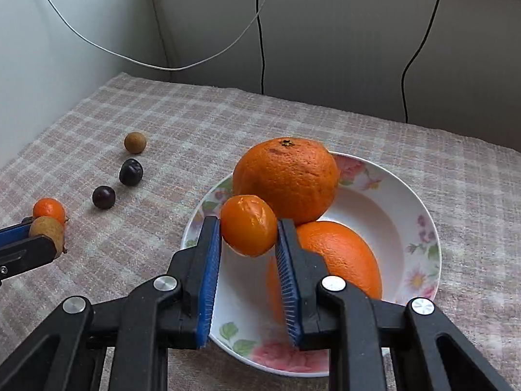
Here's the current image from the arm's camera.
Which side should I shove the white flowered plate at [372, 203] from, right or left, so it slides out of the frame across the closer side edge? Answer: Left.
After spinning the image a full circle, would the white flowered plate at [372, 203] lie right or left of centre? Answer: Right.
